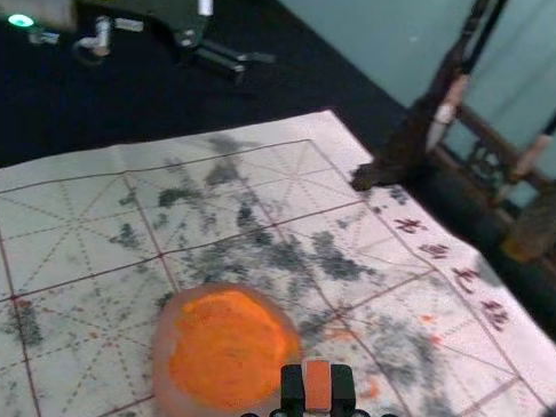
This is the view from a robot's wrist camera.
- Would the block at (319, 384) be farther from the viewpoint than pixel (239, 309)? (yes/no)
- no
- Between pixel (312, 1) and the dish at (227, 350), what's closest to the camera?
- the dish at (227, 350)
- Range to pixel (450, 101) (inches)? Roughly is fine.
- 14 inches
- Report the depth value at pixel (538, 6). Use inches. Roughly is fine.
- 16 inches
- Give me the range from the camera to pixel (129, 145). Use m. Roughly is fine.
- 0.42 metres
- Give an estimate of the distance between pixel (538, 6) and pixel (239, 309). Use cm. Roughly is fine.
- 38 centimetres
